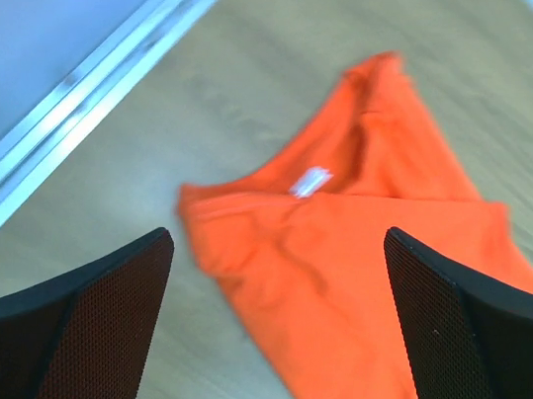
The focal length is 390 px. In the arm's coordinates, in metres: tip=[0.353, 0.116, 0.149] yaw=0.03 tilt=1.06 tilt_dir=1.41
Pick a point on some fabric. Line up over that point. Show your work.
Fabric: at (297, 265)
Spot straight below the gripper: (224, 237)
Gap right in the image ≈ 0.055 m
Gap up in the image ≈ -0.021 m
Image right, in the arm's axes = (cos(yaw), sin(yaw)) = (cos(0.03), sin(0.03)) = (1.000, 0.030)
Image up, in the arm's axes = (-sin(yaw), cos(yaw)) = (-0.030, 1.000)
Move = gap right × image right + gap up × image up = 0.055 × (1.000, 0.030) + (-0.021) × (-0.030, 1.000) = (0.056, -0.019) m
Target = tip + move = (0.353, 0.116) + (0.056, -0.019) = (0.409, 0.097) m
Length of the move = √(0.056² + (-0.019)²) = 0.059 m
Lined up before the move (within 0.02 m)? 0.059 ≥ 0.02, so no
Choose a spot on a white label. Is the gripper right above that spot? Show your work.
White label: at (316, 176)
Spot straight below the gripper: (224, 237)
Gap right in the image ≈ 0.069 m
Gap up in the image ≈ 0.047 m
Image right, in the arm's axes = (cos(yaw), sin(yaw)) = (cos(0.03), sin(0.03)) = (1.000, 0.030)
Image up, in the arm's axes = (-sin(yaw), cos(yaw)) = (-0.030, 1.000)
Move = gap right × image right + gap up × image up = 0.069 × (1.000, 0.030) + 0.047 × (-0.030, 1.000) = (0.068, 0.049) m
Target = tip + move = (0.353, 0.116) + (0.068, 0.049) = (0.421, 0.165) m
Length of the move = √(0.068² + 0.049²) = 0.084 m
Lined up (within 0.02 m)? 0.084 ≥ 0.02, so no
